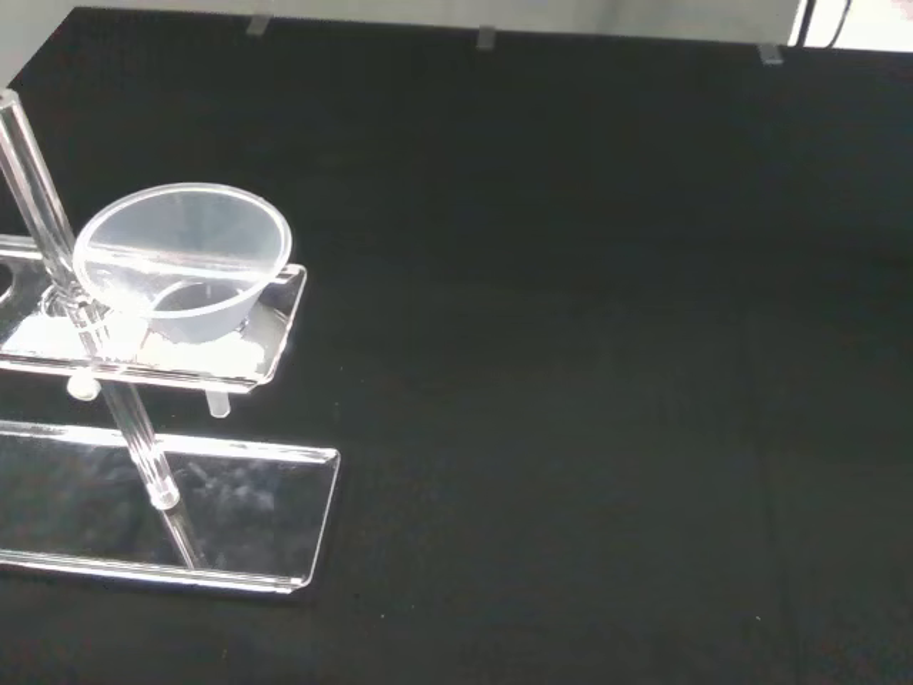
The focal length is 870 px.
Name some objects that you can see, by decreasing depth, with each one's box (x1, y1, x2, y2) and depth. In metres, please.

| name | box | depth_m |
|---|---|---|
| clear acrylic stand | [0, 91, 340, 592] | 0.538 |
| clear plastic cup | [74, 183, 291, 342] | 0.419 |

